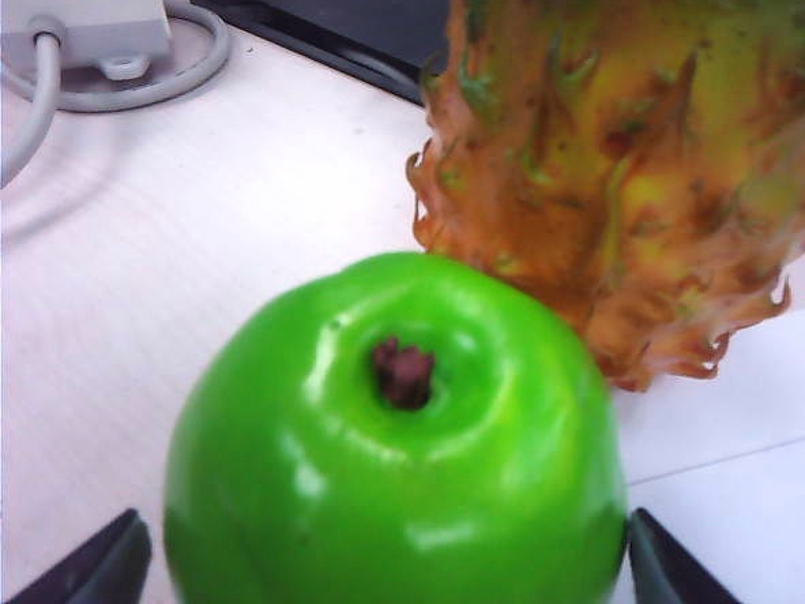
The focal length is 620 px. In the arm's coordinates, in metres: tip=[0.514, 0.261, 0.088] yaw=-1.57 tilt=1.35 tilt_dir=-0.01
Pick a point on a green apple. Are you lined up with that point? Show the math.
Green apple: pixel (397, 468)
Going straight down, the gripper lands at: (385, 516)
Gap right in the picture ≈ 0.001 m
Gap up in the picture ≈ -0.005 m (measured parallel to the ground, though from here the point appears above the landing spot)
Picture right, in the arm's axes = (cos(yaw), sin(yaw)) = (cos(-1.57), sin(-1.57)) = (0.001, -1.000)
Picture up, in the arm's axes = (-sin(yaw), cos(yaw)) = (1.000, 0.001)
Move = gap right × picture right + gap up × picture up = 0.001 × (0.001, -1.000) + (-0.005) × (1.000, 0.001) = (-0.005, -0.001) m
New position = tip + move = (0.514, 0.261) + (-0.005, -0.001) = (0.509, 0.260) m
Distance to move = √((-0.005)² + (-0.001)²) = 0.005 m
Lined up (within 0.02 m)? 0.005 < 0.02, so yes
